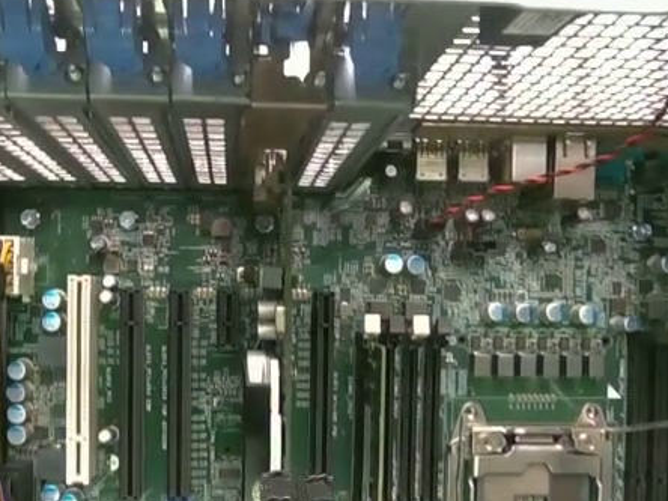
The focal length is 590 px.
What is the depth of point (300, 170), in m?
0.218
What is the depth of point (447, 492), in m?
0.258
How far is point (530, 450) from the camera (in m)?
0.258
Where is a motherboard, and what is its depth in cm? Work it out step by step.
Position in the image: (415, 342)
Edge pixels: (9, 359), (627, 367)
Size in pixels = sqrt((627 - 9)**2 + (367 - 359)**2) = 618 px
Real size ~ 27.1 cm
Distance from the camera = focal length * real size / size in pixels = 590 * 27.1 / 618 = 25.9 cm
